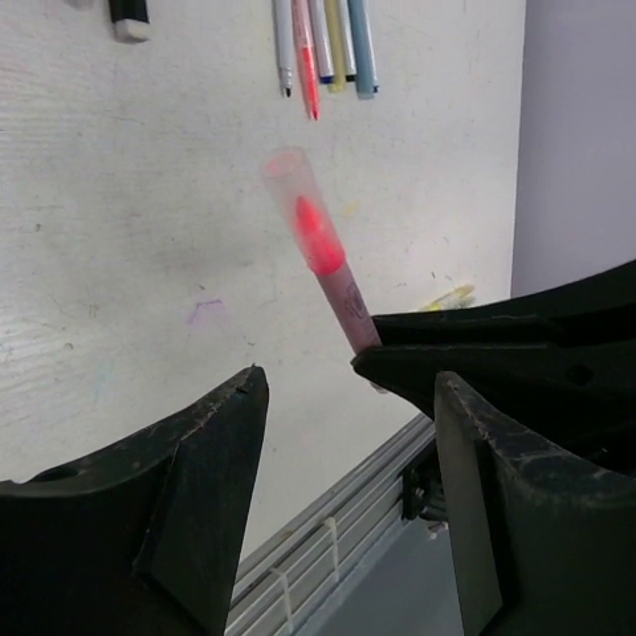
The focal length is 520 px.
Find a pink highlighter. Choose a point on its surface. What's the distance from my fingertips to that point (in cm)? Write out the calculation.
Where the fingertips would meet: pixel (349, 381), depth ≈ 14.9 cm
Pink highlighter: pixel (288, 172), depth ≈ 13.3 cm
Ahead = object depth − fingertip depth = 13.3 − 14.9 = -1.6 cm
Right of the fingertips ≈ -1.5 cm
Down from the fingertips ≈ -5.5 cm
Straight-line distance = √(ahead² + right² + down²) = √((-1.6)² + (-1.5)² + (-5.5)²) = 5.9 cm
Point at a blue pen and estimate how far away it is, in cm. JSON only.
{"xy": [361, 32], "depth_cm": 38.0}
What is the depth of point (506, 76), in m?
0.67
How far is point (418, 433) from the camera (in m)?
0.60
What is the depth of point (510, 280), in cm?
80.3
